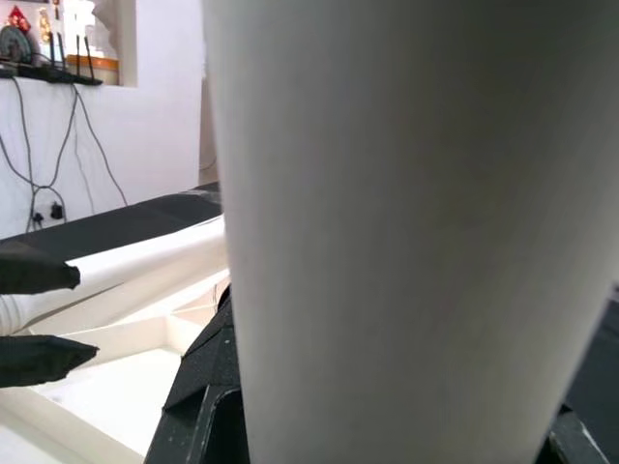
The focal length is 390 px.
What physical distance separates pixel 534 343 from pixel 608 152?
0.025m

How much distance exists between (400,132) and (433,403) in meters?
0.036

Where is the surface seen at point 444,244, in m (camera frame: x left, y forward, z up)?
(-0.015, 0.044, -0.002)

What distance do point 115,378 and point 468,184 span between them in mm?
344

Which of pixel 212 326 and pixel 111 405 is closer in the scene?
pixel 212 326

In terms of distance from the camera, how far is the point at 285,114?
0.140 feet

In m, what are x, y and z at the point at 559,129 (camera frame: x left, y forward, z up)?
(-0.025, 0.039, 0.010)

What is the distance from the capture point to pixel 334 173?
4.3 centimetres

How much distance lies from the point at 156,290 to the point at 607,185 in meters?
0.411

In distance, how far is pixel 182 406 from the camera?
2.57 inches

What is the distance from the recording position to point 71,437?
26.0 cm

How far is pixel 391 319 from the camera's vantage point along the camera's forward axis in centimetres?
4.8

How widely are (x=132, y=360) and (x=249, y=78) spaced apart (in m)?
0.343

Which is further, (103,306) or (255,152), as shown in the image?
(103,306)

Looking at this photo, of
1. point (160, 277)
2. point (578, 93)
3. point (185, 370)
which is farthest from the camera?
point (160, 277)

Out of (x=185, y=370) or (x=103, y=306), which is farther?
(x=103, y=306)

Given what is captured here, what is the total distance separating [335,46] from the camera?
0.127ft

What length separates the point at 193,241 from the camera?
0.459 meters

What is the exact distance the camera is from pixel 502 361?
50 mm

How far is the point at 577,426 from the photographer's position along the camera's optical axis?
0.208 ft

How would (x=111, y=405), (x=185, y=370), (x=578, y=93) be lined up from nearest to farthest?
1. (x=578, y=93)
2. (x=185, y=370)
3. (x=111, y=405)

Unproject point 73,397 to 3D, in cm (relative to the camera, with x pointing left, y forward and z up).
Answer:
(17.0, 28.4, -12.4)

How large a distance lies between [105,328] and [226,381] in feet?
0.997
